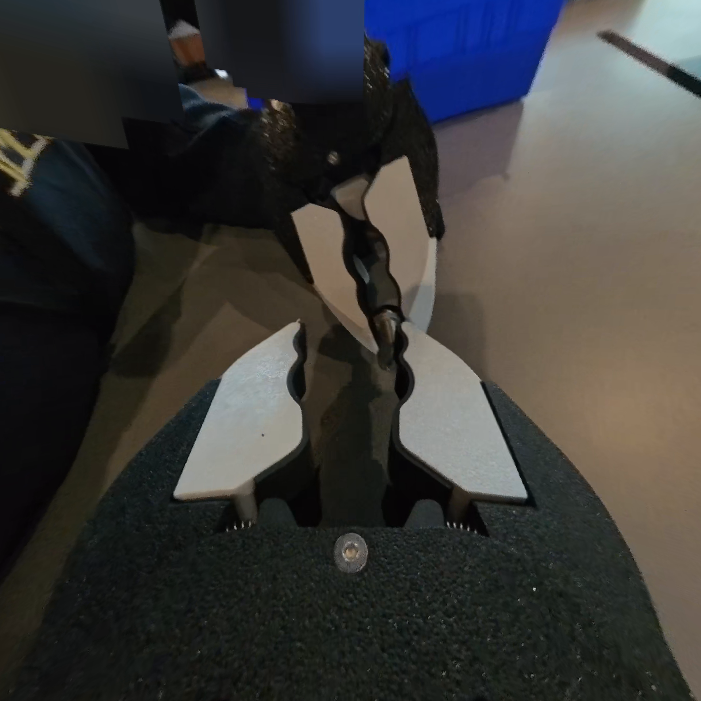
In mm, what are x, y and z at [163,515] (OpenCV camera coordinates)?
(-37, 32, 57)

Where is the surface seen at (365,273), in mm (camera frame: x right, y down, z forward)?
(11, -55, 211)

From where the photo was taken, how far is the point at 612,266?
0.19 metres

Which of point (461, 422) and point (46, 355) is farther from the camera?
point (46, 355)

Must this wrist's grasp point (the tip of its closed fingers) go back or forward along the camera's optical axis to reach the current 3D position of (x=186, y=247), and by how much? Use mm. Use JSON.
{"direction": "forward", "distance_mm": 122}

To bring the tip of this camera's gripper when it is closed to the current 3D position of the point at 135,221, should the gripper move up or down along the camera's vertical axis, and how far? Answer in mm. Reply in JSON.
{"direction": "up", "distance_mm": 121}

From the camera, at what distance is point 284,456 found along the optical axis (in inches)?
2.69

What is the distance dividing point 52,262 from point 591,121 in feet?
1.45

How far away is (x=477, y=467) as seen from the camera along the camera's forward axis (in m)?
0.07

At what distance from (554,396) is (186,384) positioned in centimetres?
21.7

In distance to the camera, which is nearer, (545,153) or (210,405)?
(210,405)

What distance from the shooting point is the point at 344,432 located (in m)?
0.16

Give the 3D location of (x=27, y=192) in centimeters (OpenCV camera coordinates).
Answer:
(-16.8, -8.2, 15.3)

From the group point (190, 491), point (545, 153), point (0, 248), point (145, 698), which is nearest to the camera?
point (145, 698)

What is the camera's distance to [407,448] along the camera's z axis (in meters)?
0.07

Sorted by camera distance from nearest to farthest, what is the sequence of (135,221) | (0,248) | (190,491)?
(190,491)
(0,248)
(135,221)

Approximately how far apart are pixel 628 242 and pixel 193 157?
326 millimetres

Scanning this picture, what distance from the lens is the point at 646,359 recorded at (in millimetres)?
158

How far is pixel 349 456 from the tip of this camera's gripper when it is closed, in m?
0.07

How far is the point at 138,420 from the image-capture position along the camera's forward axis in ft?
0.59

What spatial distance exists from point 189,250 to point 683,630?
0.36m

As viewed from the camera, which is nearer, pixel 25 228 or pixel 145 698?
pixel 145 698

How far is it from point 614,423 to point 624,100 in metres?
0.34

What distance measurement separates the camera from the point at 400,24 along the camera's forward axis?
23.7 cm

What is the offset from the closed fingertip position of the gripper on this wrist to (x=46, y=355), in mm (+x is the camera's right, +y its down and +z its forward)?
(-158, 13, 10)

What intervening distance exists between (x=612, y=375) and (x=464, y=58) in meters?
0.30

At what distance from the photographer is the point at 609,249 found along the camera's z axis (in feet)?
0.65
